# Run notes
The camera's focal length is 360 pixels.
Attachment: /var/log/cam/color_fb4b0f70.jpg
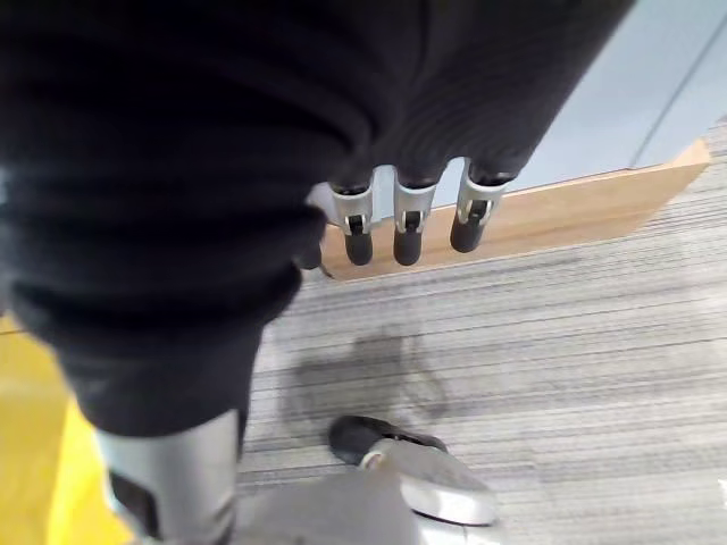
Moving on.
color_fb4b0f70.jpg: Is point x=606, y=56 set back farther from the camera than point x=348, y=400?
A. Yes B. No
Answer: B. No
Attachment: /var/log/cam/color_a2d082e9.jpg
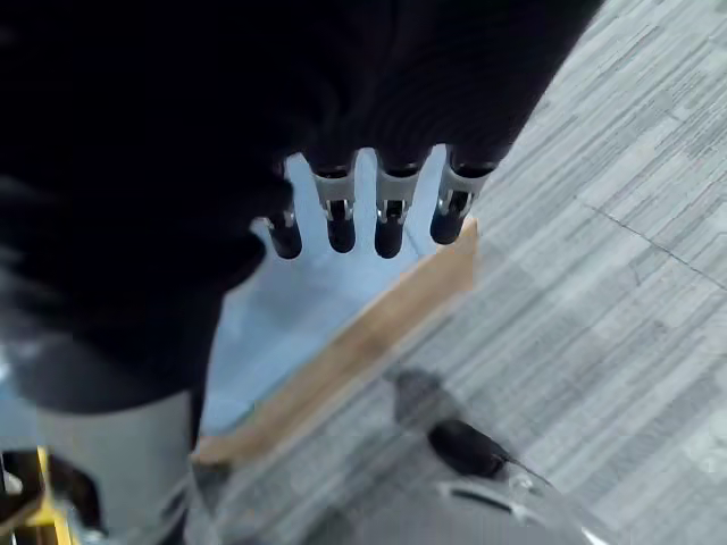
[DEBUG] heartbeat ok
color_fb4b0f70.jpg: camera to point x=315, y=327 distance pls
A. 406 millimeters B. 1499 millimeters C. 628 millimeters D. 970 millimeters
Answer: C. 628 millimeters
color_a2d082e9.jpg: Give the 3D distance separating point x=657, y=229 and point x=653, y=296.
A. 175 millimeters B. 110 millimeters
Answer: B. 110 millimeters
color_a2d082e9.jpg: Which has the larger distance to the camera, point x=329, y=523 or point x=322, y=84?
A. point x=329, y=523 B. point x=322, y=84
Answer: A. point x=329, y=523
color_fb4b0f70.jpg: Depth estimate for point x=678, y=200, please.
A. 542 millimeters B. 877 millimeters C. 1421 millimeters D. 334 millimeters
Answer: A. 542 millimeters
